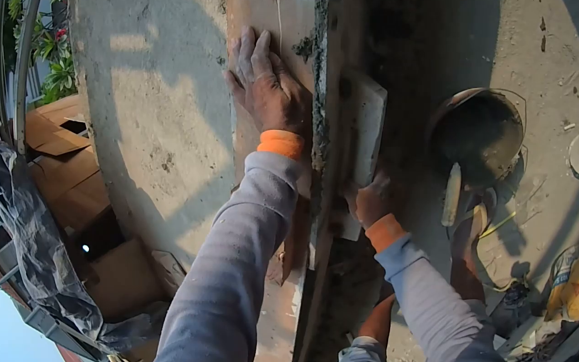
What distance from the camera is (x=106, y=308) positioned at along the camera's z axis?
82.4 cm

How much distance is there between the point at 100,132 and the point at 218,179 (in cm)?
50.0

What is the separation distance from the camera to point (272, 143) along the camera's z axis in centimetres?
33.9

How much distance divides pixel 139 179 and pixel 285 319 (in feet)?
1.906

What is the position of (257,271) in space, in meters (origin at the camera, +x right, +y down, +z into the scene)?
(-0.033, 0.093, 0.278)

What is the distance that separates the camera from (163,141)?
2.093 feet

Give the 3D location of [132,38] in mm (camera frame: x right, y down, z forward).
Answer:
(-362, -336, 517)

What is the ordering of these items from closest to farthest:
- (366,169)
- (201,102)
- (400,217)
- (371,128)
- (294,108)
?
(294,108) < (371,128) < (366,169) < (201,102) < (400,217)

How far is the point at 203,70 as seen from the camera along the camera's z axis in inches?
19.43

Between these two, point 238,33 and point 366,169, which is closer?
point 238,33

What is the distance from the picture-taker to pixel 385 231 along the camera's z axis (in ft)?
1.348

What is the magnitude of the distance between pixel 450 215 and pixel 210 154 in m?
0.547

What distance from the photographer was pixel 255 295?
0.274 metres

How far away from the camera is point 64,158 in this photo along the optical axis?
131.3 cm

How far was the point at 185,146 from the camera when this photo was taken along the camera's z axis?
611mm

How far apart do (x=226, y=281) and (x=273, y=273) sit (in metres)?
0.237

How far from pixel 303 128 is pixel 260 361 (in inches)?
37.80

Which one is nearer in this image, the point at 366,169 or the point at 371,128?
the point at 371,128

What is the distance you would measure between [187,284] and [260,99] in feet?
0.729

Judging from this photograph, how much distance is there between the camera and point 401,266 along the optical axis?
38.2 cm

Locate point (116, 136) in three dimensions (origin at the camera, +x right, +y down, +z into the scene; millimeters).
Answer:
(-515, -134, 718)

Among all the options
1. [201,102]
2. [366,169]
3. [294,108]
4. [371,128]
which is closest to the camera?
[294,108]
